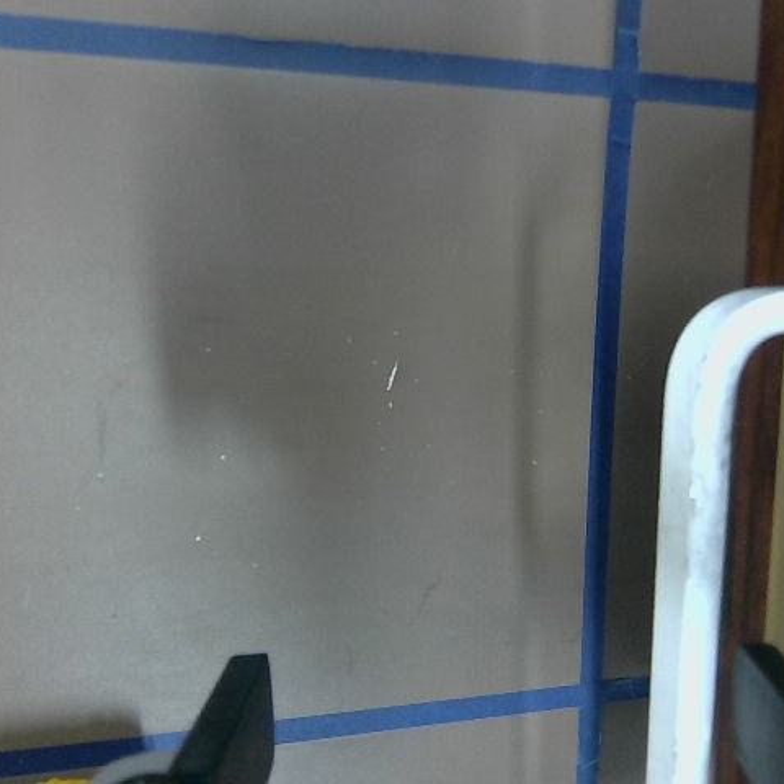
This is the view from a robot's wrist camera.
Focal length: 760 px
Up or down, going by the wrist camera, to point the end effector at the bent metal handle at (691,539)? Up
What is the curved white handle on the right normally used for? Gripping and pulling
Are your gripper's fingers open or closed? Open
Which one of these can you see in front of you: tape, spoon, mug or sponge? Tape
